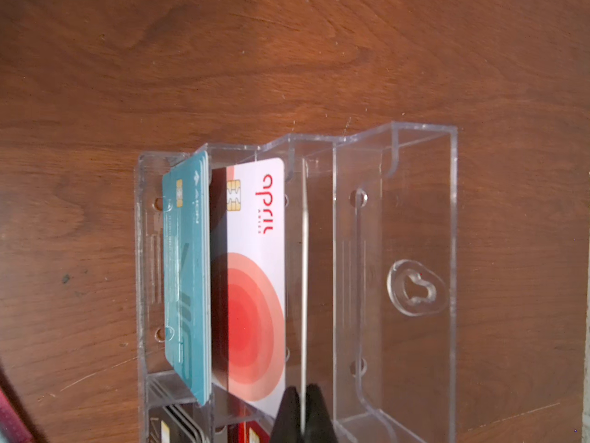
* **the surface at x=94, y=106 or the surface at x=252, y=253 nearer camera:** surface at x=252, y=253
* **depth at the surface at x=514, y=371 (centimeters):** 25
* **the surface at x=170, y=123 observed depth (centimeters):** 16
